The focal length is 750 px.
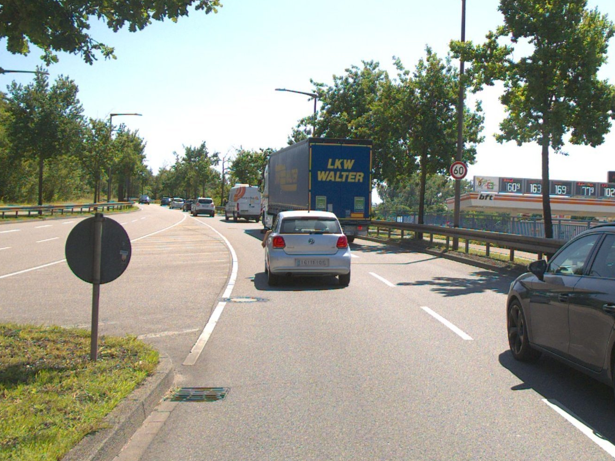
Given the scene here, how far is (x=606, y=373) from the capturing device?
578cm

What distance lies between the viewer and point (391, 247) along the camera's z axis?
28.2 m

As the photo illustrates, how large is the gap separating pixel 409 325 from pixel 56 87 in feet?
160

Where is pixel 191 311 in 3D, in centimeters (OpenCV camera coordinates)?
(-174, 116, 1152)

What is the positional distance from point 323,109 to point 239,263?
937 inches

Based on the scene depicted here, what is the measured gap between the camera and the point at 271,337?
9284 mm

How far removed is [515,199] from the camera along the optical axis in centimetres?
4922

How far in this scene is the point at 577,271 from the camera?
6.82 metres

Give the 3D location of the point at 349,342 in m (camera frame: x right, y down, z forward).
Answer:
(0.50, 1.27, 8.97)

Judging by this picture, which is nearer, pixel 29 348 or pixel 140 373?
pixel 140 373

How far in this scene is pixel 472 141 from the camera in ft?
97.1

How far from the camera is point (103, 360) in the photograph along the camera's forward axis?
701 centimetres

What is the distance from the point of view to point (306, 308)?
468 inches

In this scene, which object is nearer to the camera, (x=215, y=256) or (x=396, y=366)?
(x=396, y=366)

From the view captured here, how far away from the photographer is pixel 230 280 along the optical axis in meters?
16.0

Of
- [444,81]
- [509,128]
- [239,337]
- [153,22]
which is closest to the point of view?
[153,22]

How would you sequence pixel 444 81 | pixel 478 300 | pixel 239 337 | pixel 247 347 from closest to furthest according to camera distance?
pixel 247 347 < pixel 239 337 < pixel 478 300 < pixel 444 81

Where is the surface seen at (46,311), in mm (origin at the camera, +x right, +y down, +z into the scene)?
(-3866, 1142, 11525)

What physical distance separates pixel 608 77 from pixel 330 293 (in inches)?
360

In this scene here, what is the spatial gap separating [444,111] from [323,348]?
75.4ft

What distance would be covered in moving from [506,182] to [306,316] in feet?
135

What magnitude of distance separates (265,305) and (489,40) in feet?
32.2

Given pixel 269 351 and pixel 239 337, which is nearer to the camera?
pixel 269 351
